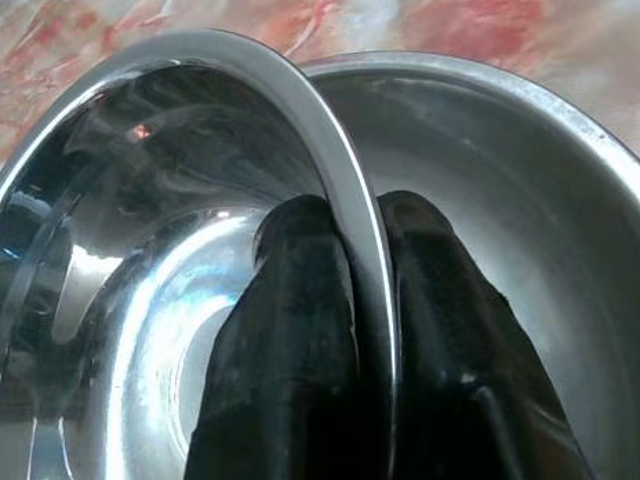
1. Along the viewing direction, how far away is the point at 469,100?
12.9 centimeters, roughly.
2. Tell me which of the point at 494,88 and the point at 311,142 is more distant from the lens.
The point at 494,88, it's more distant.
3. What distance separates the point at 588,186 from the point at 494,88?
approx 3.1 centimeters
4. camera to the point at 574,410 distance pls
Roughly 10.8 centimeters from the viewpoint.
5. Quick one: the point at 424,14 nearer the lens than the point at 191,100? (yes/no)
no
